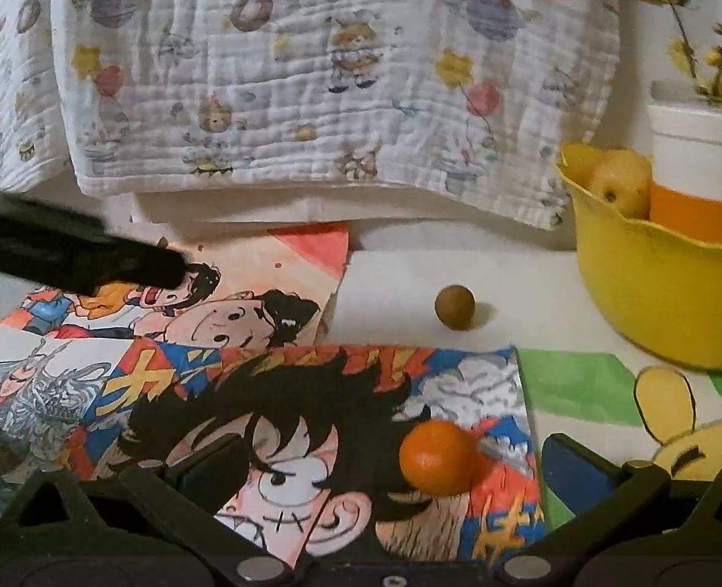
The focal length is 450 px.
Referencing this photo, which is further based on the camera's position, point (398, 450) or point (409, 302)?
point (409, 302)

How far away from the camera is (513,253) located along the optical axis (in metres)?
0.379

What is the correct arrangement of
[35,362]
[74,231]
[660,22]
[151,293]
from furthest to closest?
[151,293] → [35,362] → [660,22] → [74,231]

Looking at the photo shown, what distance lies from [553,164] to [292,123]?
20.6 centimetres

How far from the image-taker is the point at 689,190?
20.1 centimetres

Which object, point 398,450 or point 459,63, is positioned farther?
point 459,63

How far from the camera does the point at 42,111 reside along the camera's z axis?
1.184 ft

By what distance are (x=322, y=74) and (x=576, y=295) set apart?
25.7cm

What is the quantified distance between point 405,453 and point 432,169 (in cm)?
22.7

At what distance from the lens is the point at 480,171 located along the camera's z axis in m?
0.332

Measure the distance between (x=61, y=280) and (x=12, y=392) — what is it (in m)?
0.245

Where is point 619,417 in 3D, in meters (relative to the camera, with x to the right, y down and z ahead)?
(0.138, 0.065, 0.209)

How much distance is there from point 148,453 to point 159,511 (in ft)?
0.610

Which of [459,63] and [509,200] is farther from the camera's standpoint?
[509,200]

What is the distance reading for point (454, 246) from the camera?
0.393 m

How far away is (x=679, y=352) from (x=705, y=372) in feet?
0.103

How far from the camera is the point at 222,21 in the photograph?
310 millimetres

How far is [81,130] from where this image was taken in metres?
0.321

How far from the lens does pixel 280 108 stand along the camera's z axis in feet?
1.121

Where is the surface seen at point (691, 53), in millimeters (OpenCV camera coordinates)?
(236, -185, 235)

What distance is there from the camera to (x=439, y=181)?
34.4 cm

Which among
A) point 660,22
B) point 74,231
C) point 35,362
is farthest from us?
point 35,362

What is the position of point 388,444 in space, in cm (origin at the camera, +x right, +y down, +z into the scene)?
(1.3, 7.4, 21.6)
